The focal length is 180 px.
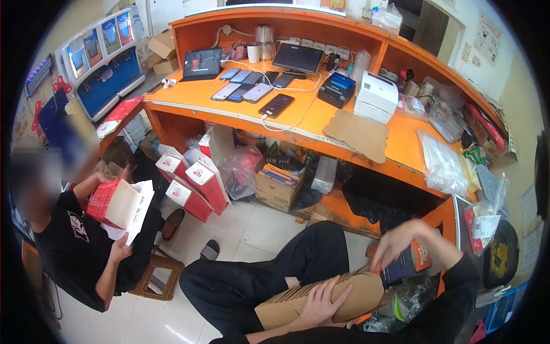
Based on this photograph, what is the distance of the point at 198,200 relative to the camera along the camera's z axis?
1.22 meters

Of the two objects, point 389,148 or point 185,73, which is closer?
point 389,148

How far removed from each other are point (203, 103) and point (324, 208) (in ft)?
2.75

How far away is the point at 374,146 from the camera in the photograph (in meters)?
0.58

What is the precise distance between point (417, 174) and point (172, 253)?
1.59 m

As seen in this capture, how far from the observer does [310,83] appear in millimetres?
830

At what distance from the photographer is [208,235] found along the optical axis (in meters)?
1.21

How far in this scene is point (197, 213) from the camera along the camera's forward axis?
119.9 centimetres

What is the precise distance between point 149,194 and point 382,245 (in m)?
0.76

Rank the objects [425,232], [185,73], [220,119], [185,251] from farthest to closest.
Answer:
[185,251], [185,73], [220,119], [425,232]

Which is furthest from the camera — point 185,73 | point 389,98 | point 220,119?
point 185,73

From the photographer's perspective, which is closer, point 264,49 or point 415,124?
point 415,124

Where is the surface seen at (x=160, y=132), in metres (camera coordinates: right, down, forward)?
(-0.857, -0.296, 1.025)

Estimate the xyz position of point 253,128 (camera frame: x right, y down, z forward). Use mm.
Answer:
(-108, -186, 695)

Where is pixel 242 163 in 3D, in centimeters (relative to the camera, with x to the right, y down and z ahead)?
(-24.6, -6.9, 114.8)

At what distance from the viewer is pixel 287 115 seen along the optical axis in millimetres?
645

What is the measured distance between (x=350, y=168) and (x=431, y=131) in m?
0.71

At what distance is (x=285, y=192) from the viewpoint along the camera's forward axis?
98.9 cm

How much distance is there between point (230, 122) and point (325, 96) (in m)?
0.43

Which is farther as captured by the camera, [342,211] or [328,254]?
[342,211]

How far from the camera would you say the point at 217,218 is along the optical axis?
127.6cm

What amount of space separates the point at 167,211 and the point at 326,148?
1.42 metres

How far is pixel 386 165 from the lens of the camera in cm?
56.7
